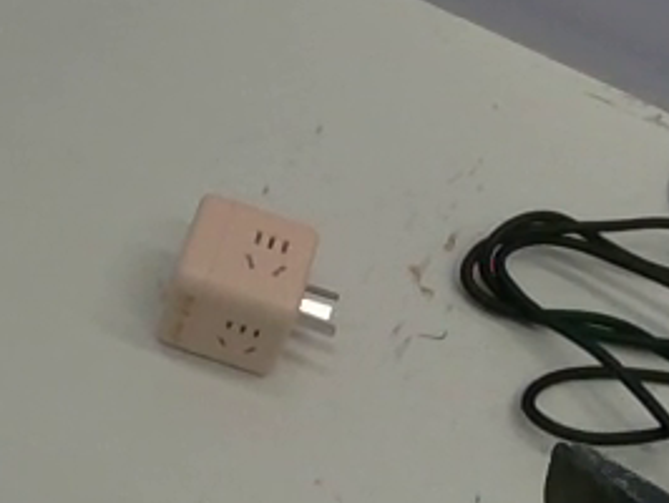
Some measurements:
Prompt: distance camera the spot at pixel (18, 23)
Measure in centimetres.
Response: Roughly 56 centimetres

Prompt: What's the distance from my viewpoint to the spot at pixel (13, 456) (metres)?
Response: Roughly 0.41 metres

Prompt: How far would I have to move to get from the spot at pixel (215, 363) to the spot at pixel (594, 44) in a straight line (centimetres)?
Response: Roughly 40 centimetres

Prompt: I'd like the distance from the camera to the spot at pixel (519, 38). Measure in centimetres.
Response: Roughly 72 centimetres

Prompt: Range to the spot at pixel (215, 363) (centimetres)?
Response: Roughly 46 centimetres

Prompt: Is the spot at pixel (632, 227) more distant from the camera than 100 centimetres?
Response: Nope

